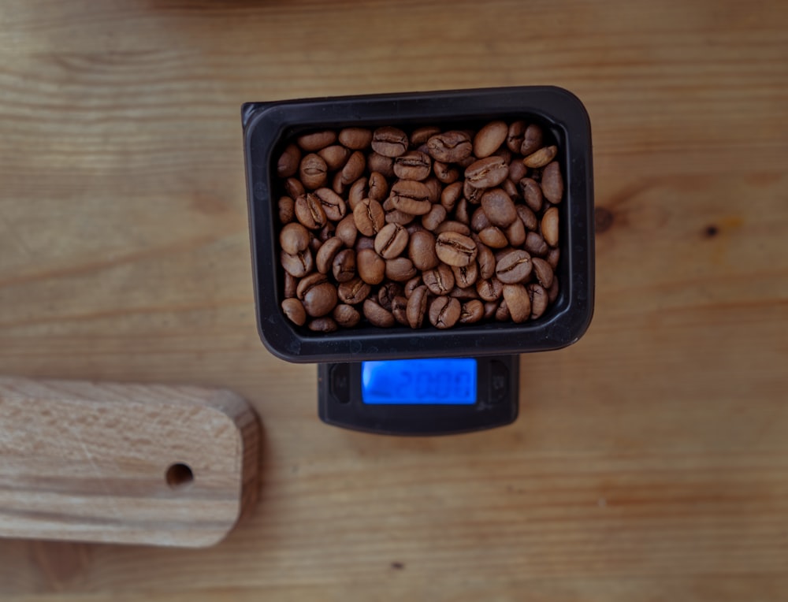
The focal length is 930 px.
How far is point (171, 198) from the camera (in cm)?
31.9
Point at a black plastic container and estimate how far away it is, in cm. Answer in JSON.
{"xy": [410, 115], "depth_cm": 24.3}
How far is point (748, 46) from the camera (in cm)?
31.2
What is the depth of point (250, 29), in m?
0.31
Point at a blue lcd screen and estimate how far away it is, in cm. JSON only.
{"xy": [419, 381], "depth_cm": 30.6}
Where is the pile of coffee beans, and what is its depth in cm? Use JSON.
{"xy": [420, 224], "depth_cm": 25.1}
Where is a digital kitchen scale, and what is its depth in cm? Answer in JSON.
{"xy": [420, 395], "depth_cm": 30.9}
